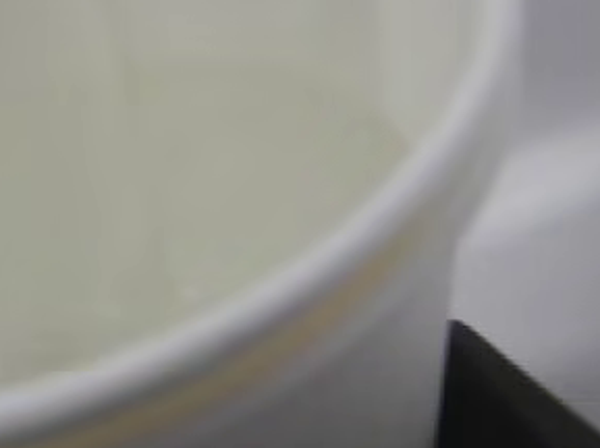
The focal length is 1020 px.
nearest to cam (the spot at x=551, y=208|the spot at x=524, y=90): The spot at x=551, y=208.
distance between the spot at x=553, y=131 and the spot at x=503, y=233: 4 cm.
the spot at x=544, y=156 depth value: 25 cm.
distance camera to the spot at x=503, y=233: 23 cm.
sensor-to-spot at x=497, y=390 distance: 10 cm.
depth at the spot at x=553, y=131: 26 cm.
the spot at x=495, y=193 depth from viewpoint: 24 cm.
